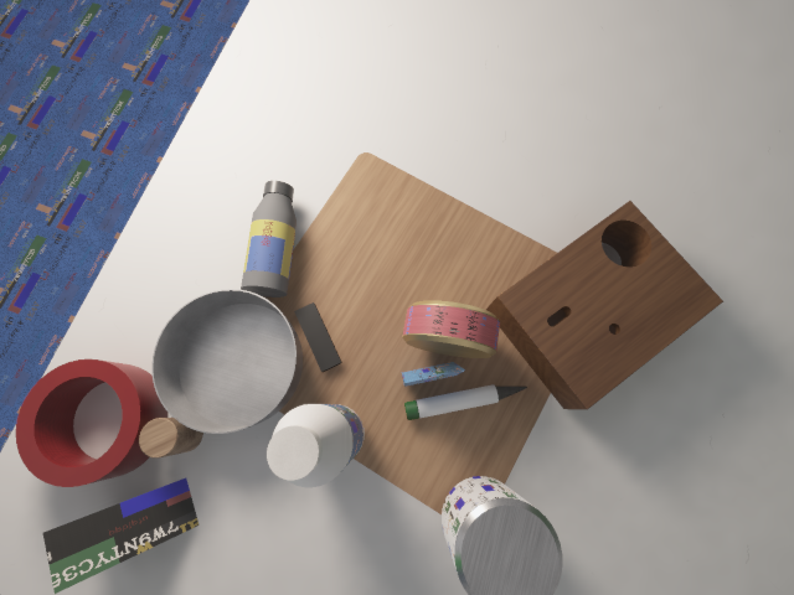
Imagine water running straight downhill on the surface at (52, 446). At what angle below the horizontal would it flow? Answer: 90 degrees
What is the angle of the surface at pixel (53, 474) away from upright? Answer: 90 degrees
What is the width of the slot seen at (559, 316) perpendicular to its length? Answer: 1 centimetre
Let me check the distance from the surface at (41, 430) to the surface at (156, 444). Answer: 11 centimetres
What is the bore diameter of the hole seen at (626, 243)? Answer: 5 centimetres
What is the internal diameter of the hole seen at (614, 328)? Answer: 1 centimetre
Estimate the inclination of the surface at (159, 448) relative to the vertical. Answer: 89 degrees
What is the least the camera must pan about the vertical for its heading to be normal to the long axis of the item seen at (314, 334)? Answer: 64 degrees
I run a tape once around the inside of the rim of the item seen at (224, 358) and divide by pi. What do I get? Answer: 13 centimetres
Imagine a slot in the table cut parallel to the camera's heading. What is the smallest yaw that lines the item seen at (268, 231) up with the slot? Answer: 6 degrees
